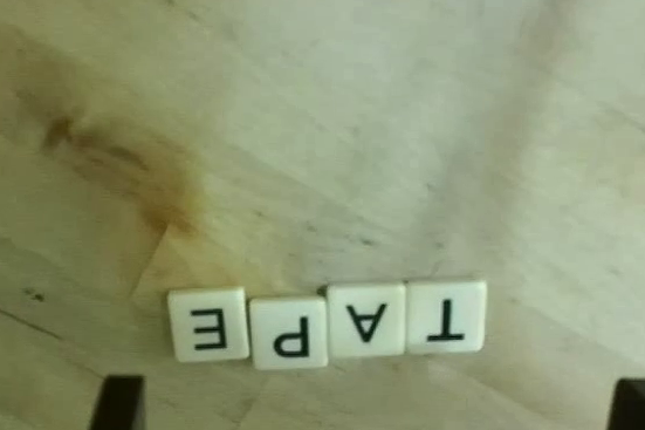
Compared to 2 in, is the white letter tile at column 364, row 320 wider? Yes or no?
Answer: no
